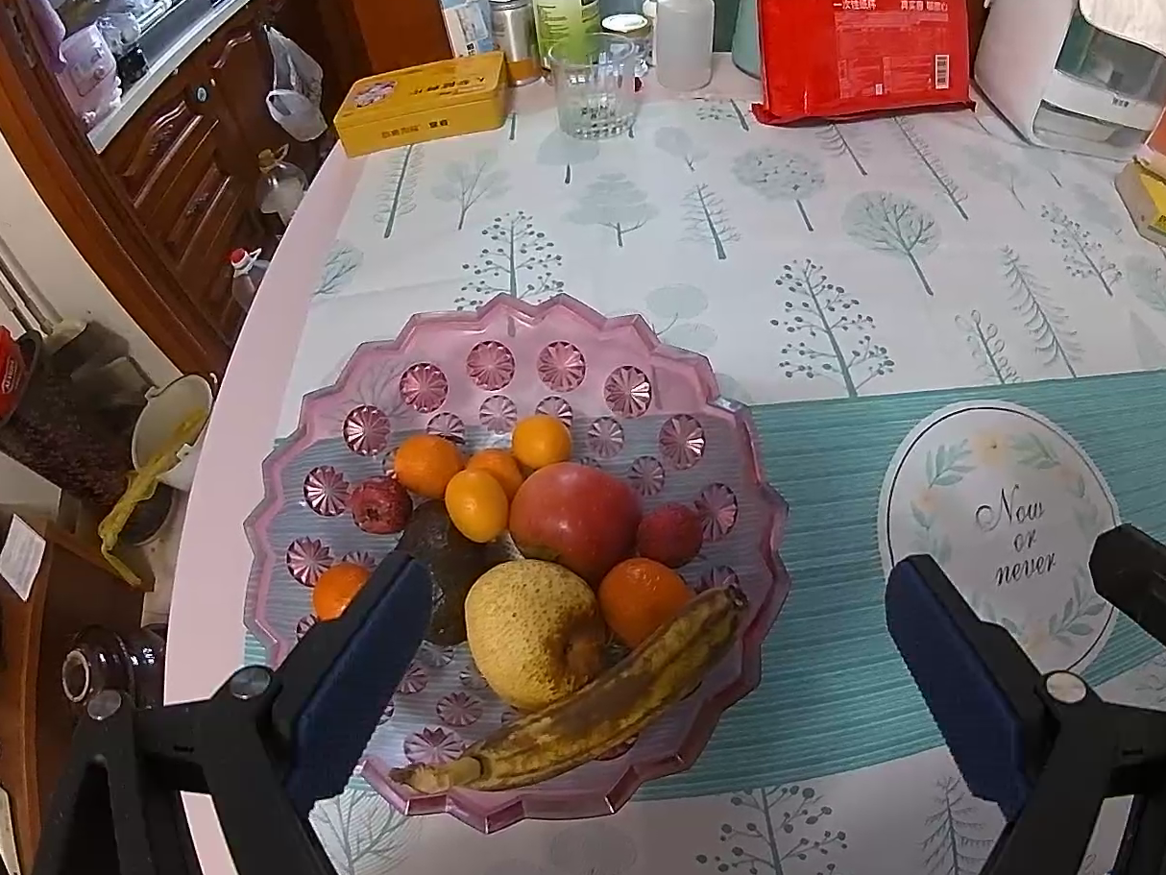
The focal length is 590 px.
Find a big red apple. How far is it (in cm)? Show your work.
Location: (571, 517)
Edge pixels: (518, 491), (633, 545)
Size in the image = √((633 − 518)² + (545 − 491)²) = 127 px
True size ≈ 6.1 cm
Depth = focal length × true size ÷ size in the image = 590 × 6.1 ÷ 127 = 28.3 cm
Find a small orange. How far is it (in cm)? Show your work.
Location: (642, 595)
Edge pixels: (606, 622), (671, 569)
Size in the image = √((671 − 606)² + (622 − 569)²) = 84 px
True size ≈ 3.8 cm
Depth = focal length × true size ÷ size in the image = 590 × 3.8 ÷ 84 = 26.7 cm
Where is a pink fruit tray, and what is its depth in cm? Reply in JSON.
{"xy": [646, 412], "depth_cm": 32.5}
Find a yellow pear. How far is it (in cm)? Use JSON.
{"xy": [535, 620], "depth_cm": 22.8}
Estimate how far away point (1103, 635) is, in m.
0.282
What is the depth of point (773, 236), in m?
0.458
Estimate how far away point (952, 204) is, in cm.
49.2
